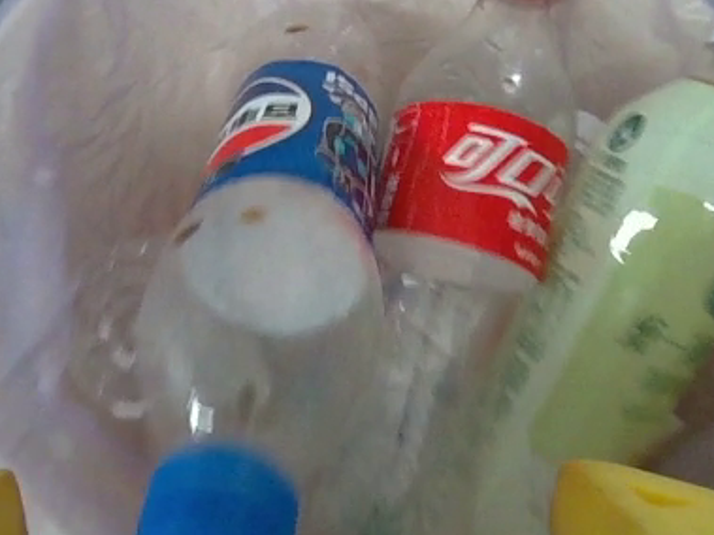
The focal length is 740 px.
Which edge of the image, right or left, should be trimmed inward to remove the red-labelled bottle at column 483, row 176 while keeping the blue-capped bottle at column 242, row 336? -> Right
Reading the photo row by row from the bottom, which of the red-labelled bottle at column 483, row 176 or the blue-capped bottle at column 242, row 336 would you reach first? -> The blue-capped bottle
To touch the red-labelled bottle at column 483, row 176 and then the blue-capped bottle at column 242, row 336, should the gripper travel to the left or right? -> Left
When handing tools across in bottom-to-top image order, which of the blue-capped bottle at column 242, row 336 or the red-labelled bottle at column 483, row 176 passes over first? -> The blue-capped bottle
